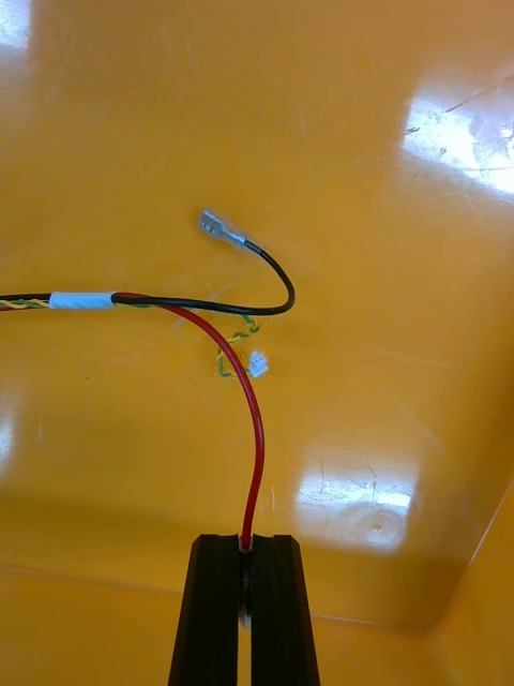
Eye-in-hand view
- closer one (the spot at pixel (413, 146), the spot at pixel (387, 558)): The spot at pixel (413, 146).
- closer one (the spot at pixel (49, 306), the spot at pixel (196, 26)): The spot at pixel (196, 26).
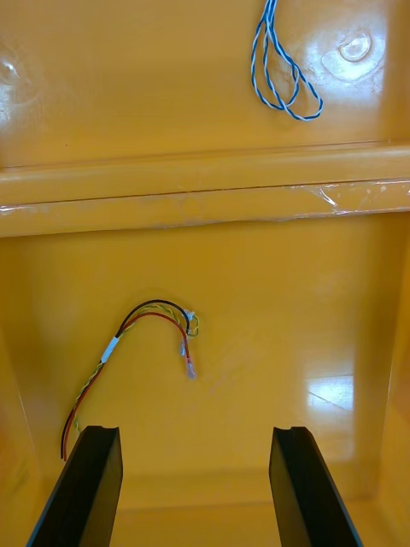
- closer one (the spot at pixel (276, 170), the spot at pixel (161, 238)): The spot at pixel (276, 170).
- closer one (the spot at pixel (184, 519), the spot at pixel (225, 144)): The spot at pixel (225, 144).
